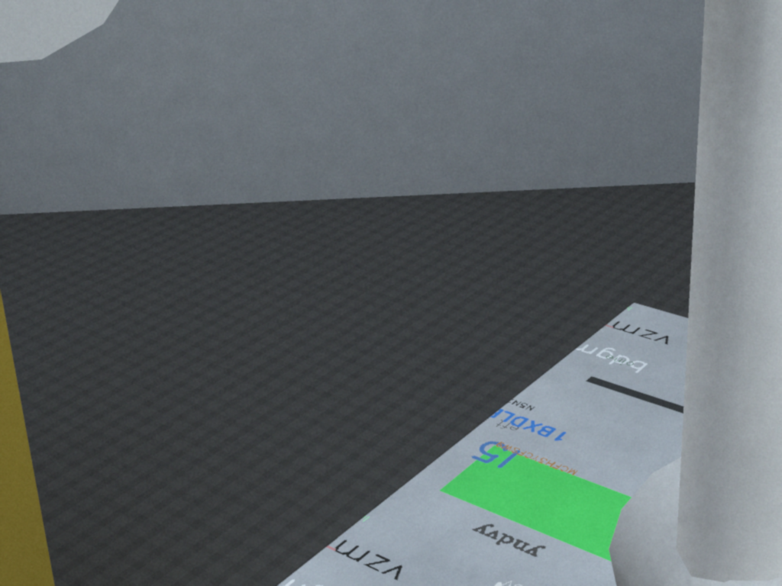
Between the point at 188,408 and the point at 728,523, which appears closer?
the point at 728,523

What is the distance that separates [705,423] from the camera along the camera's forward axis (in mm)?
420

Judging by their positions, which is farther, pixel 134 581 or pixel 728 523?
pixel 134 581

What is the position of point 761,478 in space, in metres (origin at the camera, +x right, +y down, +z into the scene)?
(0.115, 0.058, 0.412)

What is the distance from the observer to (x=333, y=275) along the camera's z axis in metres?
2.866

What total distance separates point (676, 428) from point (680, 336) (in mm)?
127

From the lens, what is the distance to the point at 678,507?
17.86 inches

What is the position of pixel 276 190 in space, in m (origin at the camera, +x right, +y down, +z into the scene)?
(-0.279, -0.251, 3.232)

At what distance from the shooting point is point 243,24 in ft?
9.985

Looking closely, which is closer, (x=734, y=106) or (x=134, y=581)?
(x=734, y=106)

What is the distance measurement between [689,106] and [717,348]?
2.887 meters

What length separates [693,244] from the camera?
1.335 ft

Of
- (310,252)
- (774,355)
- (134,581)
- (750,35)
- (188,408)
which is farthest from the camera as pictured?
(310,252)

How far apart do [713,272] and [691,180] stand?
2.962 m

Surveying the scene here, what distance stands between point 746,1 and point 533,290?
7.977 ft

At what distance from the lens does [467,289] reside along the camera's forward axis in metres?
2.788

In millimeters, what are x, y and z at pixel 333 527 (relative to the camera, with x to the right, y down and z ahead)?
(-90, 367, 2067)

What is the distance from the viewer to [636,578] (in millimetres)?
480

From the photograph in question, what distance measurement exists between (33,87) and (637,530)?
2.820 metres

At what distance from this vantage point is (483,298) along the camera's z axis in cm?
274.8

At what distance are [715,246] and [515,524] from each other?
0.424 m

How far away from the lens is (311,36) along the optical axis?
3.063 metres

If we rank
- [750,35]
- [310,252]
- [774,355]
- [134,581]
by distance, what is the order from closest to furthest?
[750,35]
[774,355]
[134,581]
[310,252]
